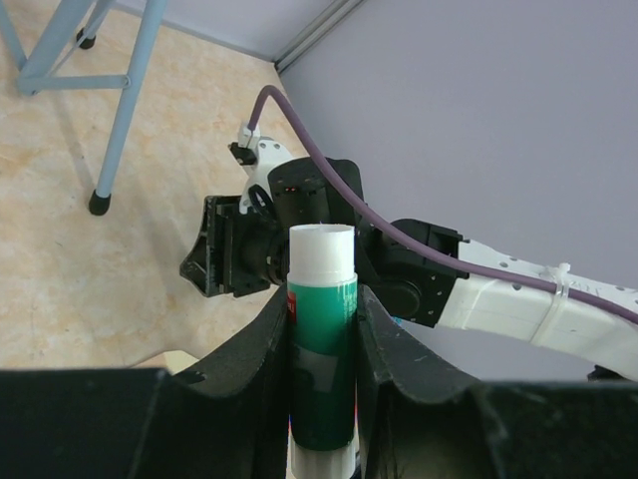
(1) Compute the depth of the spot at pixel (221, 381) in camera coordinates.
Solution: 7 centimeters
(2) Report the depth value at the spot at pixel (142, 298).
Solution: 46 centimeters
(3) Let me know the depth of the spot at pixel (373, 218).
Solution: 32 centimeters
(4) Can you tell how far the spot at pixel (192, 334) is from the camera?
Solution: 49 centimeters
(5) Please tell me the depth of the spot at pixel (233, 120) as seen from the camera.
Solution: 71 centimeters
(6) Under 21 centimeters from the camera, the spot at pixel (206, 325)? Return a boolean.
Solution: false
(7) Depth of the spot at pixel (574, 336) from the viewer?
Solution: 33 centimeters
